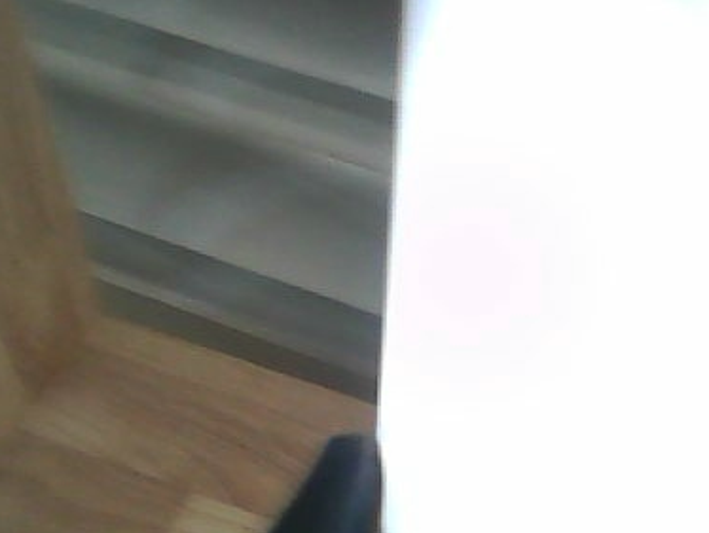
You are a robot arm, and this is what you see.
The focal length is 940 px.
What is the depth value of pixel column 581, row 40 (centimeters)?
It's 8.9 centimeters away.

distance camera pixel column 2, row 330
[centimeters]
53.4 centimeters, roughly.

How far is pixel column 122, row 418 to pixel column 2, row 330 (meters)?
It's about 0.091 meters.

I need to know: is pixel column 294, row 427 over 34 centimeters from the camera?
Yes

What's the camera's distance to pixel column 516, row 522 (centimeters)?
9.3 centimeters or so.

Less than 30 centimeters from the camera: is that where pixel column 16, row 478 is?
No

